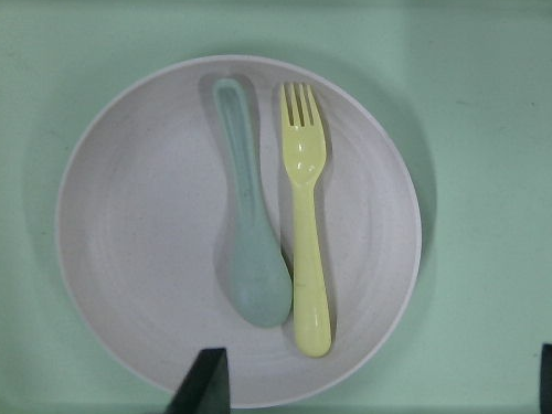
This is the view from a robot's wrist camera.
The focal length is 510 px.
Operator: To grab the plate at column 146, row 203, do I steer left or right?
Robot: left
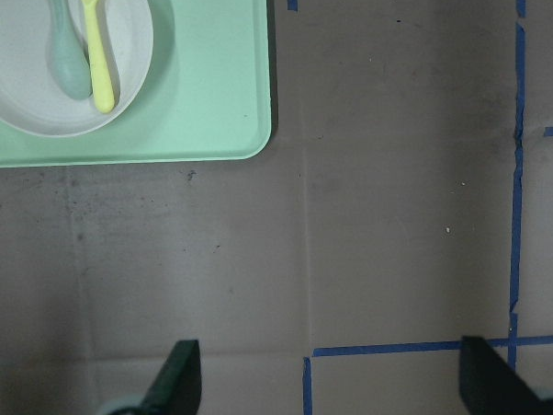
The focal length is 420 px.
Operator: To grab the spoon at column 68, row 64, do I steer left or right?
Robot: left
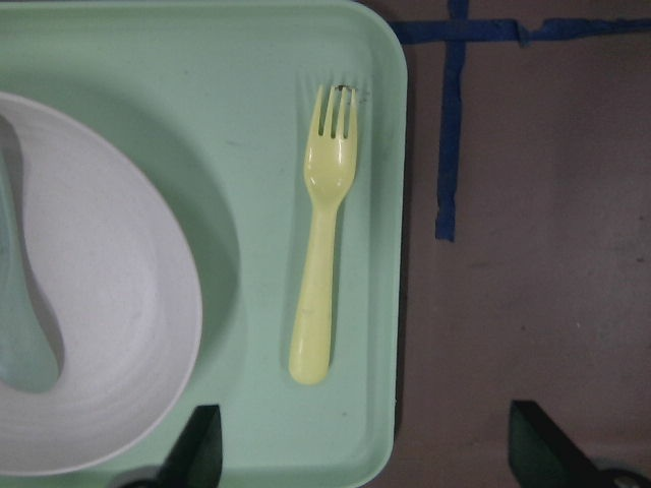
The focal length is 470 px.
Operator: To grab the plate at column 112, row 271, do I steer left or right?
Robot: left
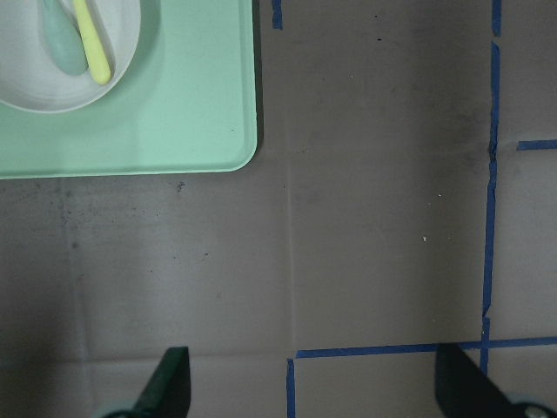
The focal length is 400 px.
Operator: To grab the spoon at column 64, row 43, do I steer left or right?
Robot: left
